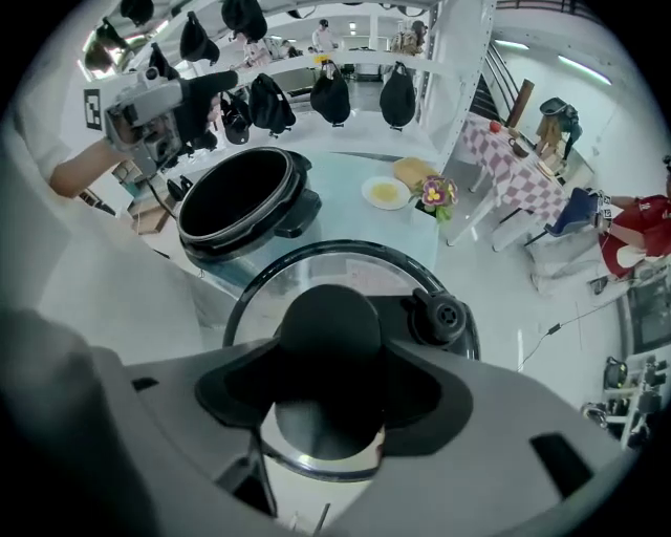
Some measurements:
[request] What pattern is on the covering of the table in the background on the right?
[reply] It has a checkered pattern.
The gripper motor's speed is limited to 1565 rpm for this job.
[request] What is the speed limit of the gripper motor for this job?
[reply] The gripper motor is limited to 1565 rpm.
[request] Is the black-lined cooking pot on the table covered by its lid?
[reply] No, it's open.
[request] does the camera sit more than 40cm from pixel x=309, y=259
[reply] no
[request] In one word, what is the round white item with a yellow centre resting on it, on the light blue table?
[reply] Plate
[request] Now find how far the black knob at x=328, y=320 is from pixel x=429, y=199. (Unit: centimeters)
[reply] 34.4cm
